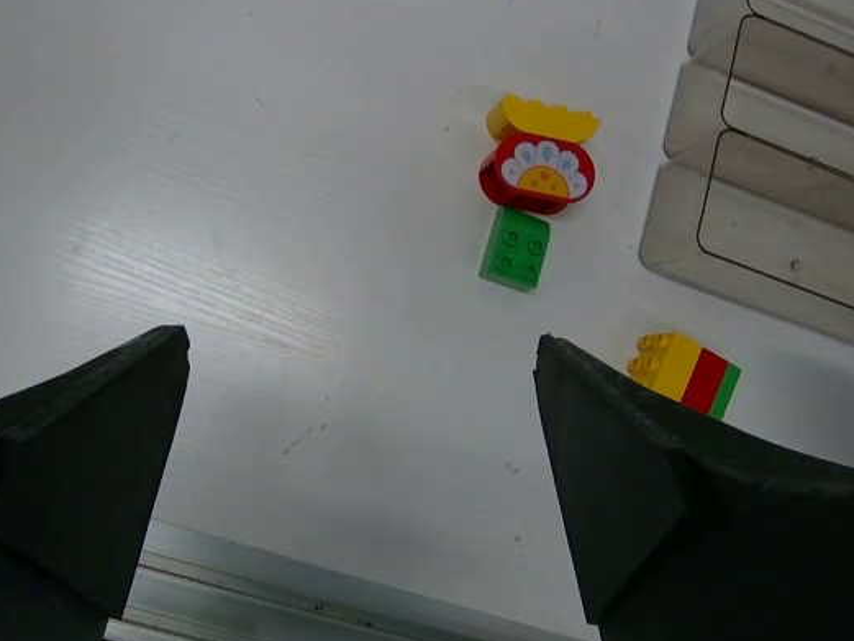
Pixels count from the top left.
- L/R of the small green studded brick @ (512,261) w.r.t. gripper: Right
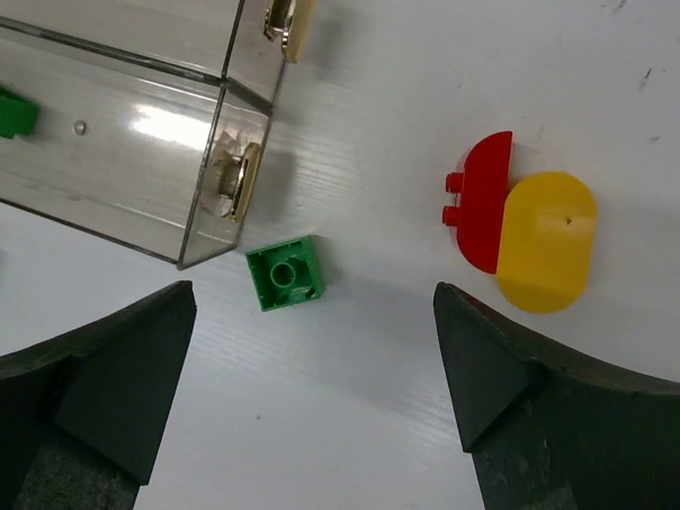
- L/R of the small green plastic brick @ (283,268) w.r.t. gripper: Left
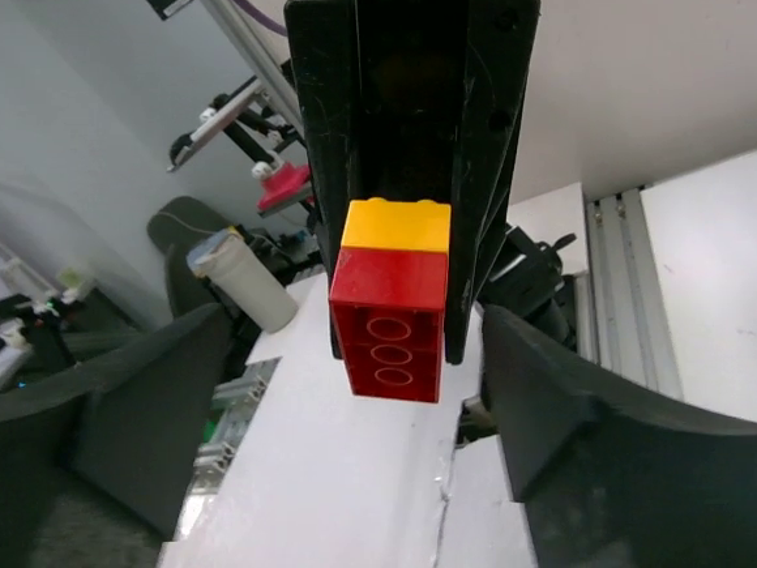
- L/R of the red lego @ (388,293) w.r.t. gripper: Right
